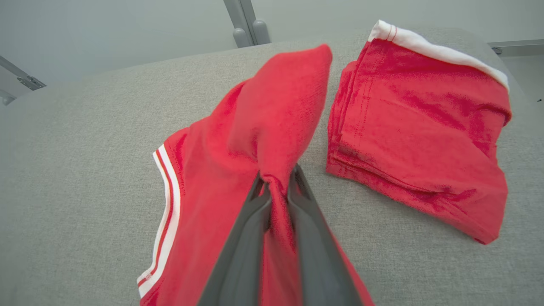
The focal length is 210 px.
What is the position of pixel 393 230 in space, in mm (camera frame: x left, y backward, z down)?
(-106, -181, 68)

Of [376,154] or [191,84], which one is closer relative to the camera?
[376,154]

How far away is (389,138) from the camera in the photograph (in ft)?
0.591

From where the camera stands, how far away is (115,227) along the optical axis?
0.783 ft

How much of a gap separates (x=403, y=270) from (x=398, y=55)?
18.9 centimetres

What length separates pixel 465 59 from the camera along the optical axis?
0.578 feet

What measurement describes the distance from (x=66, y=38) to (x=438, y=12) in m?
1.112

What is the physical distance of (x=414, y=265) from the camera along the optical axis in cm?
16.8

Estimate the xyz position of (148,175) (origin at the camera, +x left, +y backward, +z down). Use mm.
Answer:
(153, -258, 28)

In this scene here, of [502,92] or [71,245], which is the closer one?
[502,92]

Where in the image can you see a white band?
[443,52]

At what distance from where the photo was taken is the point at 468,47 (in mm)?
262

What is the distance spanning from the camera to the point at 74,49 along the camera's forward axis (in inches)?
26.94

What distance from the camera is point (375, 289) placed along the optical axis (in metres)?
0.167

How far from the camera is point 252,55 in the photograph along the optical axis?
33.7cm

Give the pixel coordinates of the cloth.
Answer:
(272, 114)

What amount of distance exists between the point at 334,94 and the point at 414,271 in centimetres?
19.2

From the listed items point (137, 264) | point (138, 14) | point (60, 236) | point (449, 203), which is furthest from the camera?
point (138, 14)

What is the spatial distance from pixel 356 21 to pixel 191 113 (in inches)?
21.11
